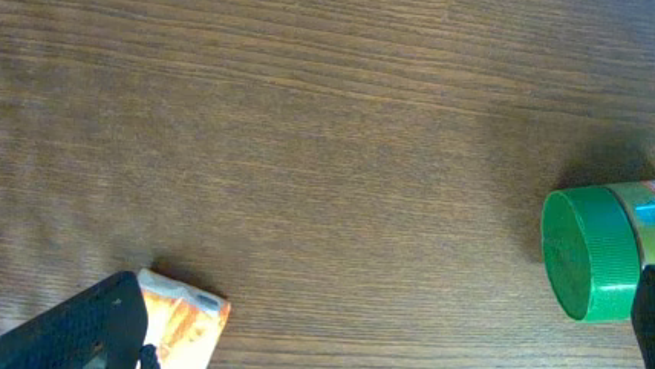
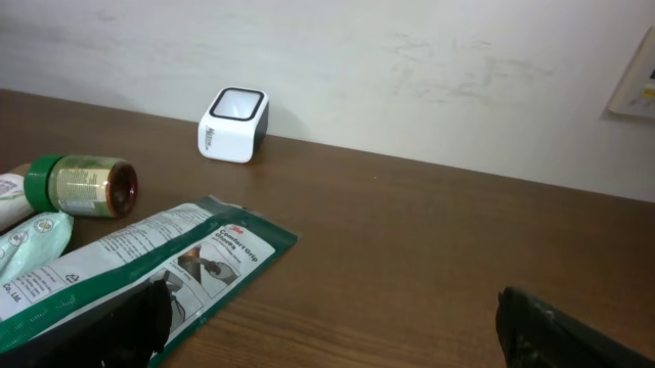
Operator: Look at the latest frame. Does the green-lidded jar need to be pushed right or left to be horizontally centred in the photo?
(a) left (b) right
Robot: b
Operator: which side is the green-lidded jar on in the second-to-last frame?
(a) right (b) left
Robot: a
